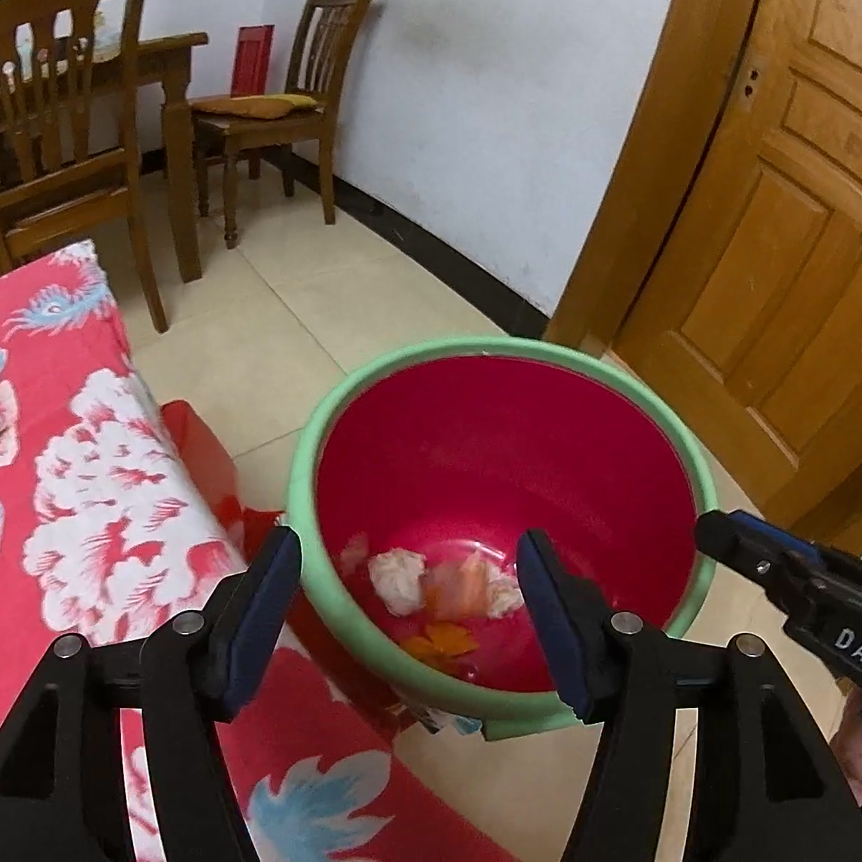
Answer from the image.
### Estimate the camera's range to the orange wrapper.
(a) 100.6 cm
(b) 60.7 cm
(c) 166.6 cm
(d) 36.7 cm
d

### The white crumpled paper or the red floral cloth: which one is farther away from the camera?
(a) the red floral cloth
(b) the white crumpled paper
b

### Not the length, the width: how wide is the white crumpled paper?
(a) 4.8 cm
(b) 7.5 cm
a

